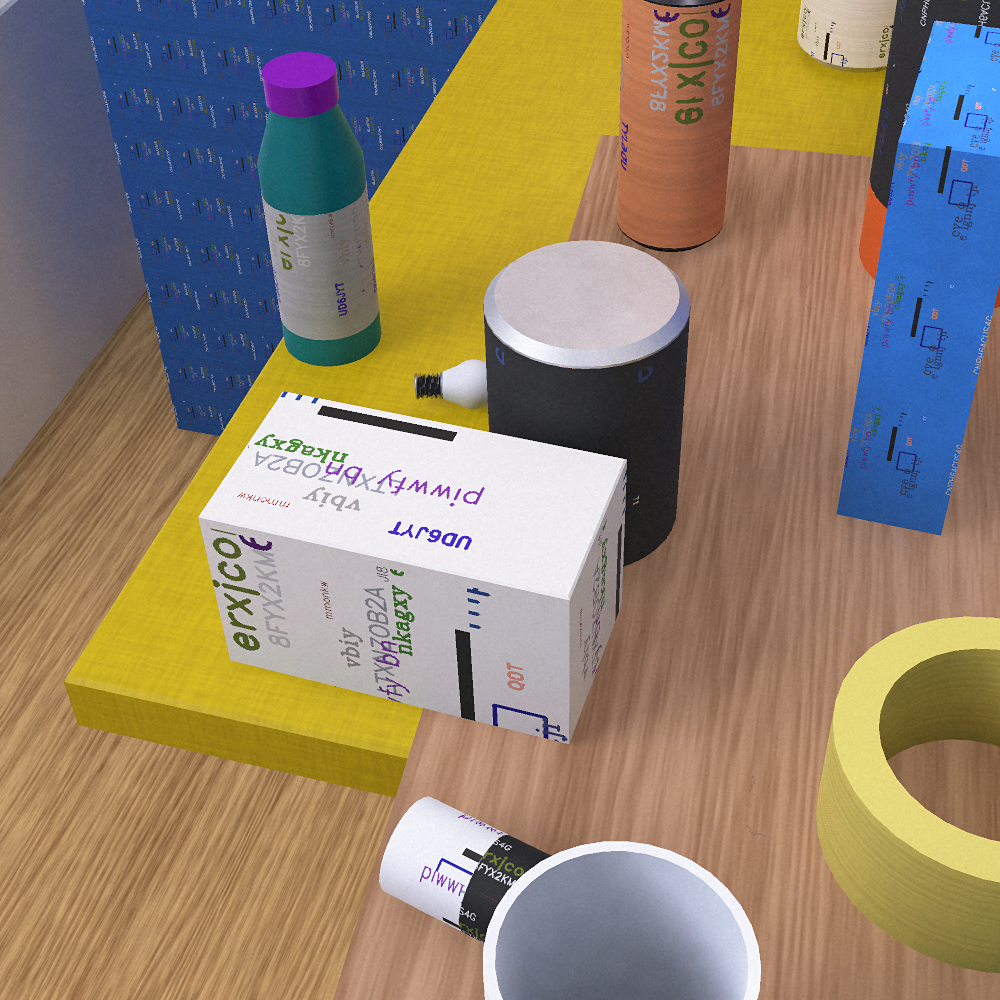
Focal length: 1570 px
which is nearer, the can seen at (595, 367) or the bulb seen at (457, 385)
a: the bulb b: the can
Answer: b
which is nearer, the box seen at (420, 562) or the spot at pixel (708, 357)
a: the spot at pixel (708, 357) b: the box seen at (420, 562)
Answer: b
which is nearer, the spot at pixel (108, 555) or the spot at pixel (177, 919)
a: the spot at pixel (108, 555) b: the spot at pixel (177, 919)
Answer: b
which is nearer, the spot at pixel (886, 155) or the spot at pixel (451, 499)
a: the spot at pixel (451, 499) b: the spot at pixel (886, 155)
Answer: a
